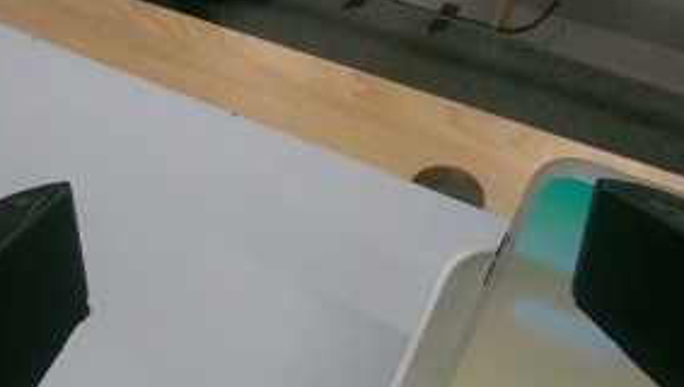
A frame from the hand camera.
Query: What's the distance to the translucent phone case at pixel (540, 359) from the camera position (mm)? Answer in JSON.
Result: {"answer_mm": 198}
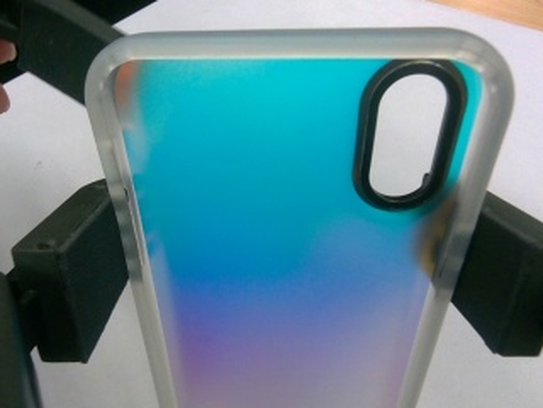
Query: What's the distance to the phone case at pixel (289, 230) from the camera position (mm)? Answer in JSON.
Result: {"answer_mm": 73}
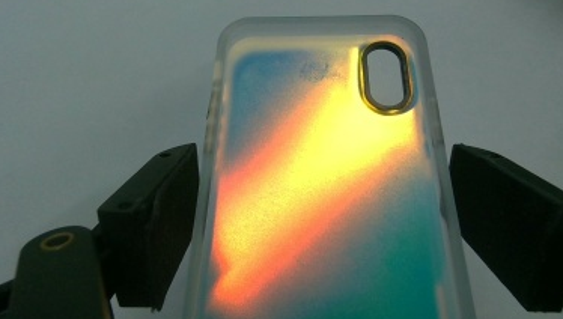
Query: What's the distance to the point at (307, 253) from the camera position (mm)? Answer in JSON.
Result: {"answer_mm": 78}
